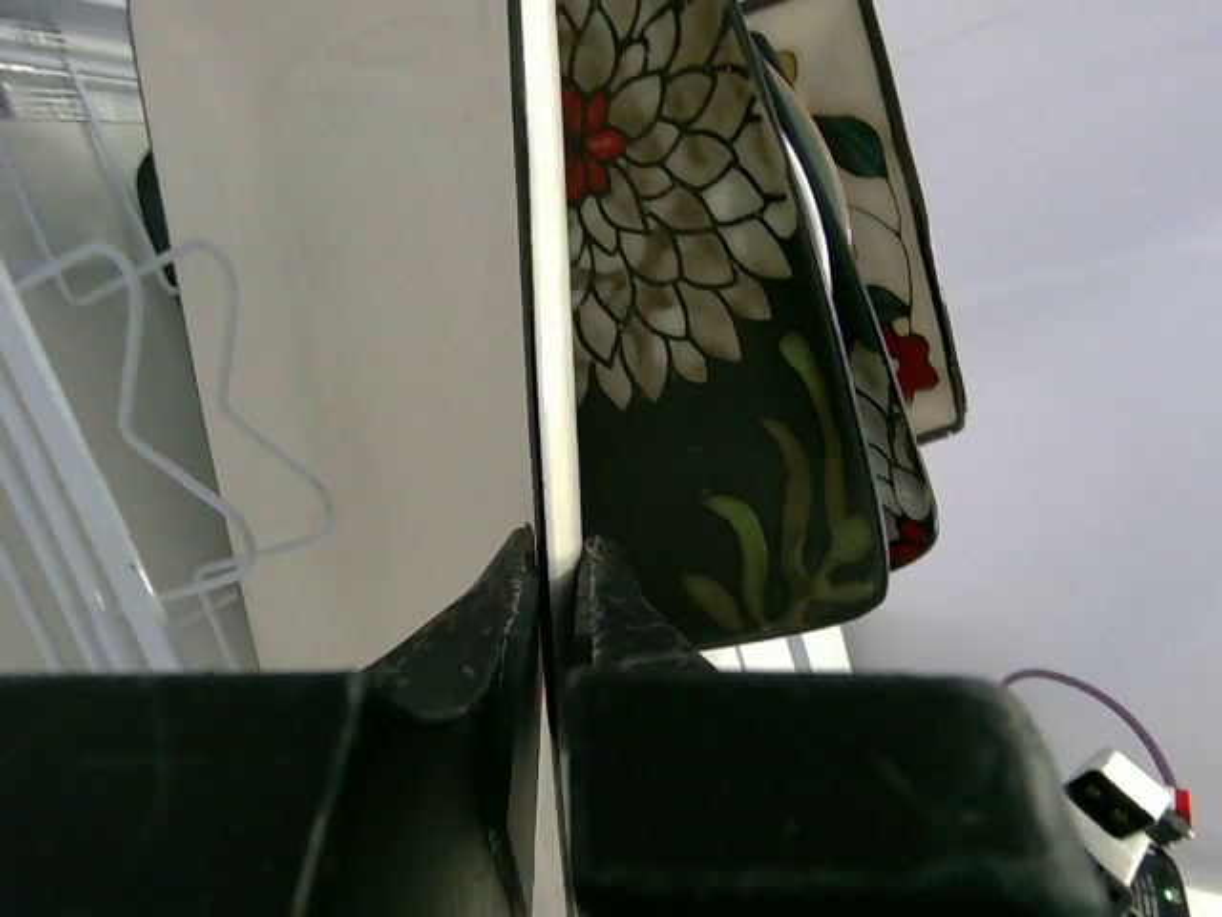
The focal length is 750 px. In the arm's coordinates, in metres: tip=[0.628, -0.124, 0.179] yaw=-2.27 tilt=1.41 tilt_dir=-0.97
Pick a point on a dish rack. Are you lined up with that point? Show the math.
Dish rack: at (107, 362)
Going straight down, the gripper lands at: (149, 616)
Gap right in the picture ≈ -0.030 m
Gap up in the picture ≈ 0.073 m
Picture right, in the arm's axes = (cos(yaw), sin(yaw)) = (cos(-2.27), sin(-2.27)) = (-0.644, -0.765)
Picture up, in the arm's axes = (-sin(yaw), cos(yaw)) = (0.765, -0.644)
Move = gap right · picture right + gap up · picture up = -0.030 · (-0.644, -0.765) + 0.073 · (0.765, -0.644) = (0.075, -0.024) m
Goal = tip + move = (0.628, -0.124) + (0.075, -0.024) = (0.703, -0.148) m
Length of the move = √(0.075² + (-0.024)²) = 0.079 m
Lined up (within 0.02 m)? 0.079 ≥ 0.02, so no
